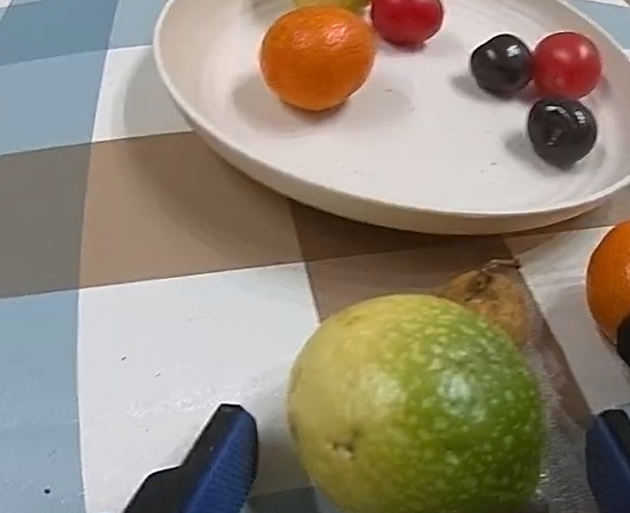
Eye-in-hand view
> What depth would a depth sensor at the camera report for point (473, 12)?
0.272 metres.
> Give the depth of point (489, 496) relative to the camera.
0.092 metres.
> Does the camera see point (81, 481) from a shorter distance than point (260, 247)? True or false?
True.
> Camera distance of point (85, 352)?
0.144 metres.
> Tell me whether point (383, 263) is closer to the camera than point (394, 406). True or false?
False.
